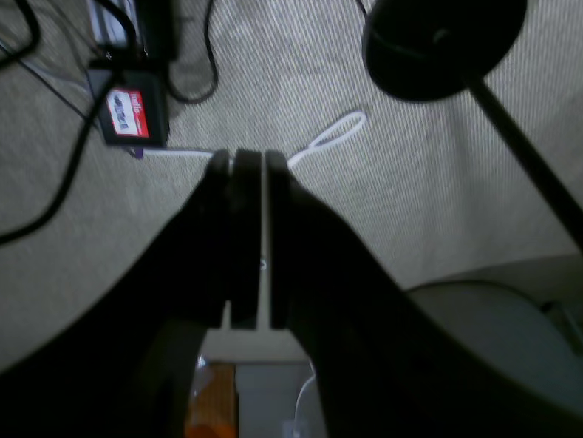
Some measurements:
is the camera less than 24 centimeters away from pixel 108,77
Yes or no? Answer: no
the camera and pixel 117,41 more than 74 centimeters apart? Yes or no? Answer: no
What's the camera's distance to pixel 225,380? Answer: around 155.2 centimeters
